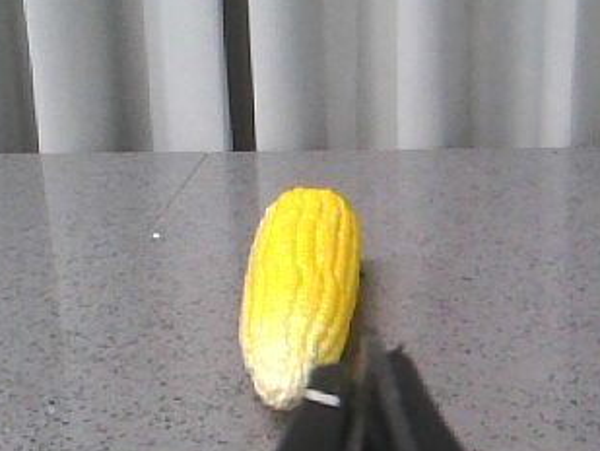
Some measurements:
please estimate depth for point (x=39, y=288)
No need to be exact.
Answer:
Somewhere near 50 centimeters.
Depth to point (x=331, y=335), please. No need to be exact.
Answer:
Depth: 37 centimeters.
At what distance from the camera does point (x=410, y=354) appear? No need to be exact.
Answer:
About 41 centimeters from the camera.
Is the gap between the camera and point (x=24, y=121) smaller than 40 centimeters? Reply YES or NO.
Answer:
NO
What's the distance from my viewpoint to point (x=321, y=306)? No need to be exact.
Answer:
It's 37 centimeters away.
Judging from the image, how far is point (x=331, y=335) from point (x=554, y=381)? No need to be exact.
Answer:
roughly 9 centimeters
